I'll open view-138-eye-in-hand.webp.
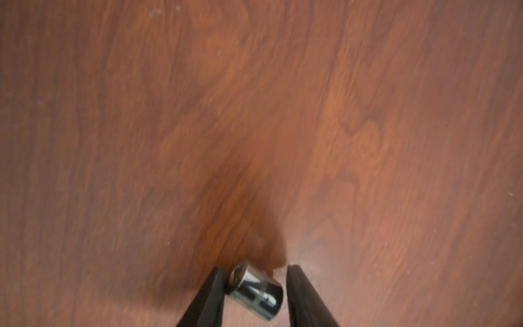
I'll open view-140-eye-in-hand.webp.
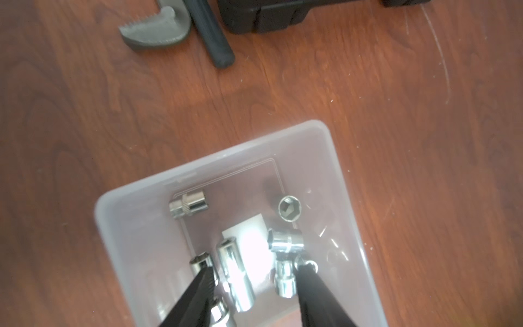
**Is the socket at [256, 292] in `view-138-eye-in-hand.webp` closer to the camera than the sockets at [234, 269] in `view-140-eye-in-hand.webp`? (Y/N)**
Y

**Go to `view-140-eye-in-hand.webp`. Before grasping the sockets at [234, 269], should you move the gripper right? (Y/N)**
N

